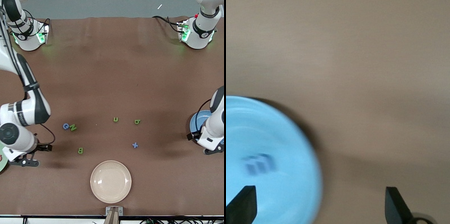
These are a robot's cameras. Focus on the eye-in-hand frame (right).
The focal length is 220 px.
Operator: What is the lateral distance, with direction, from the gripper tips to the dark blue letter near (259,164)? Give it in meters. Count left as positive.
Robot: 0.082
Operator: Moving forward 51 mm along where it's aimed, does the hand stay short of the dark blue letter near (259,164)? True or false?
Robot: True
